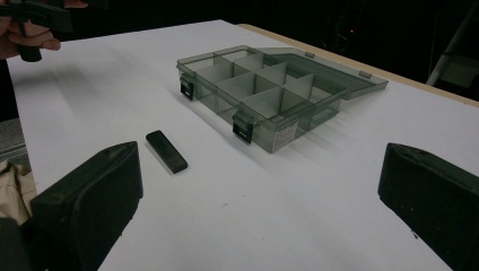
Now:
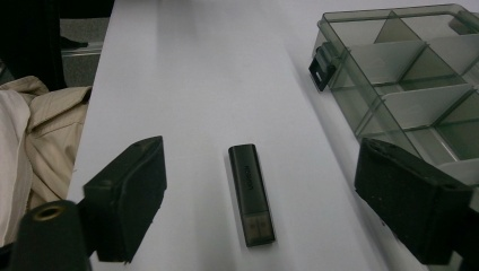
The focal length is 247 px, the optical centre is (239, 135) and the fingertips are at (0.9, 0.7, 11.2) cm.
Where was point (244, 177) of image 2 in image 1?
[159, 144]
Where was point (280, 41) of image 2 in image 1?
[158, 83]
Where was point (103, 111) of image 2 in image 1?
[44, 148]
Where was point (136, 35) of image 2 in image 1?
[46, 102]
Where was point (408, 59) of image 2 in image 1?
[228, 70]
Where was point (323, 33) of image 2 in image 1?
[181, 69]
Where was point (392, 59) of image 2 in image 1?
[220, 71]
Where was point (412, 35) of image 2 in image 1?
[227, 61]
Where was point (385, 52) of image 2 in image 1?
[215, 69]
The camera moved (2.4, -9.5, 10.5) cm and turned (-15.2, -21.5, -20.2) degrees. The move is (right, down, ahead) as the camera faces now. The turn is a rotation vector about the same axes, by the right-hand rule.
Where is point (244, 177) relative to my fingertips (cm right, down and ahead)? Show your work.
In image 1: (159, 144)
Lens distortion: small
Corrected for the turn = (159, 144) rotated by (15.2, 21.5, 20.2) degrees = (265, 67)
Shift in y = 67 - 177 = -110 px
Pixels from centre = 67 - 135 = -68 px
Depth = (focal length * move down - pixels from centre * move ahead) / shift = (247 * (-9.5) - (-68) * 10.5) / (-110) = (-2346.5 - (-714)) / (-110) = -1632.5 / (-110) = 14.8 cm
Right of the camera = (x - centre x) * depth / focal length = (244 - 239) * 14.8 / 247 = 0.3 cm
Down from the camera = (y - centre y) * depth / focal length = (177 - 135) * 14.8 / 247 = 2.5 cm
Offset = (right, down, depth) - fingertips = (0.3, 2.5, 14.8) - (0.9, 0.7, 11.2) = (-0.6, 1.8, 3.6) cm
If I closed now, would that point be between the fingertips? no
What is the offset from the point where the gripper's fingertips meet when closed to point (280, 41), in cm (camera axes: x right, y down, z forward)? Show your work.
In image 1: (158, 83)
Lens distortion: small
Corrected for the turn = (158, 83) rotated by (15.2, 21.5, 20.2) degrees = (285, 2)
Shift in y = 2 - 41 = -39 px
Pixels from centre = 2 - 135 = -133 px
Depth = (focal length * move down - pixels from centre * move ahead) / shift = (247 * (-9.5) - (-133) * 10.5) / (-39) = (-2346.5 - (-1396.5)) / (-39) = -950 / (-39) = 24.4 cm
Right of the camera = (x - centre x) * depth / focal length = (280 - 239) * 24.4 / 247 = 4.1 cm
Down from the camera = (y - centre y) * depth / focal length = (41 - 135) * 24.4 / 247 = -9.3 cm
Offset = (right, down, depth) - fingertips = (4.1, -9.3, 24.4) - (0.9, 0.7, 11.2) = (3.2, -10.0, 13.2) cm
If I closed now, would that point be between the fingertips? no
